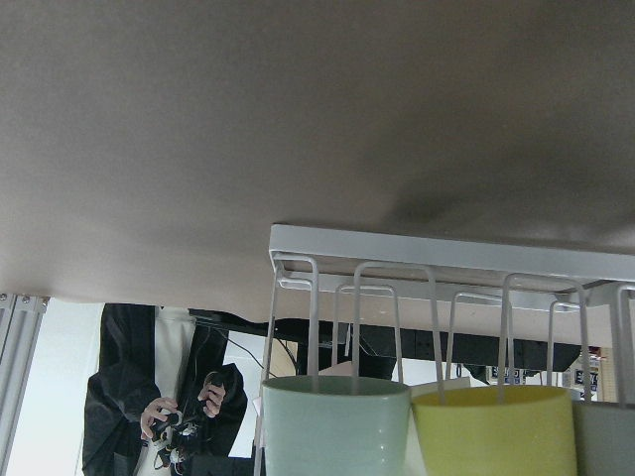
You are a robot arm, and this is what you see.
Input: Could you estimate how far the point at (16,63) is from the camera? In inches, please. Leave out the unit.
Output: 4.8
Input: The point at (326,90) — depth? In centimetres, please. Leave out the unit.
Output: 12.2
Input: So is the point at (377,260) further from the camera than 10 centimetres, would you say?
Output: yes
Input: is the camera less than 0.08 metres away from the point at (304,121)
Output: no
